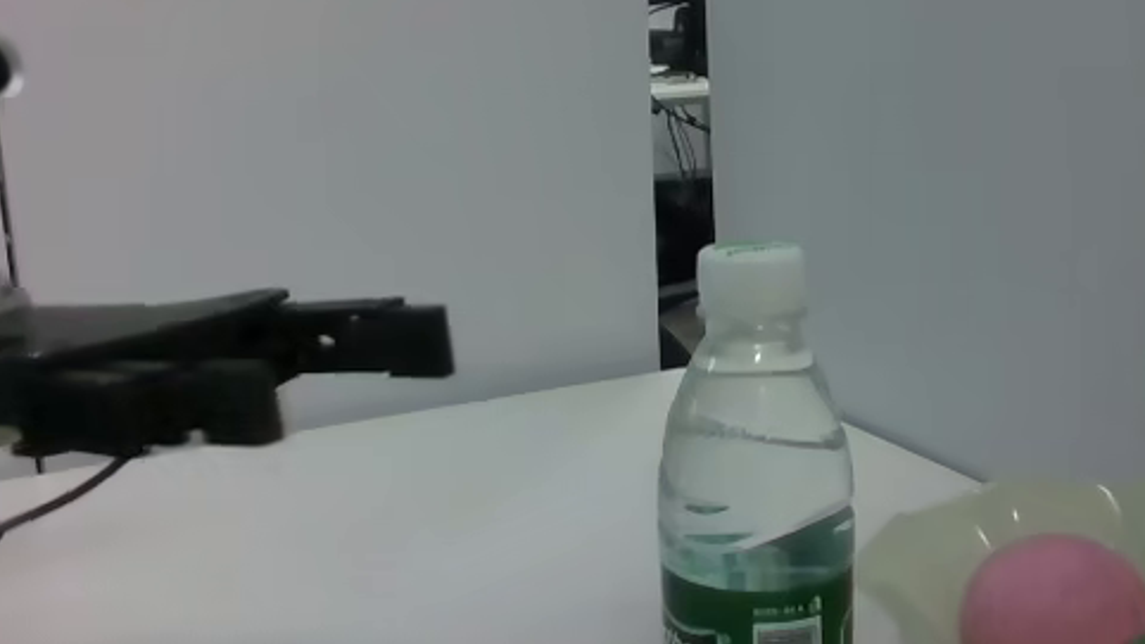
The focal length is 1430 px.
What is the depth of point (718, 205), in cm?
93.3
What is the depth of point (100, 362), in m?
0.413
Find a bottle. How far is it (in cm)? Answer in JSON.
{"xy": [756, 550], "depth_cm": 41.0}
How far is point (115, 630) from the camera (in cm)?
59.9
